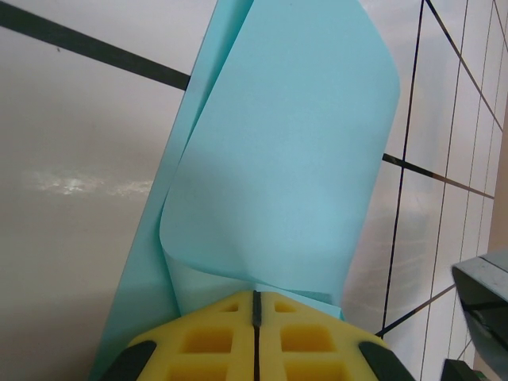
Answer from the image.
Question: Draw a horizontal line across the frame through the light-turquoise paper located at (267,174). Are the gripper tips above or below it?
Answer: below

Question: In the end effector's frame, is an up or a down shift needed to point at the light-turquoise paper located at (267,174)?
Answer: up

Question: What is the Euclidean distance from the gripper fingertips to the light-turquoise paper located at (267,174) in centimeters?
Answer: 4.0cm

